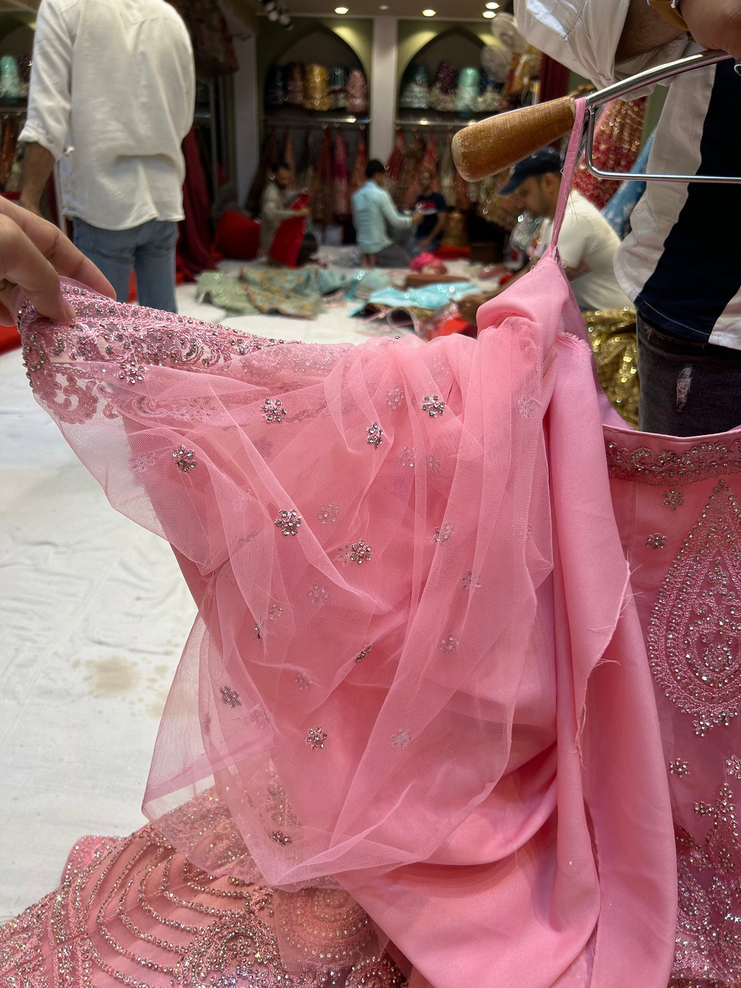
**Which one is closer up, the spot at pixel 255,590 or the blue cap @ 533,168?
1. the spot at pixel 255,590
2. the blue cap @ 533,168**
1.

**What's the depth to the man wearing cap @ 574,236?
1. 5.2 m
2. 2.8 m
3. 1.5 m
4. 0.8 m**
2.

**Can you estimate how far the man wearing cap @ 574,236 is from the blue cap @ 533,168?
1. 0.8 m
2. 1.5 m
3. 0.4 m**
3.

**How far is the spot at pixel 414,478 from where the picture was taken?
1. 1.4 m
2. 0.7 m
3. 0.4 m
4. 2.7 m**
1.

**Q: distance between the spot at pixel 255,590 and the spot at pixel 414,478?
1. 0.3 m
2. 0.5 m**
1.

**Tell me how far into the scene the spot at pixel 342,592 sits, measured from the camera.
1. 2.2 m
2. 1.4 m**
2.

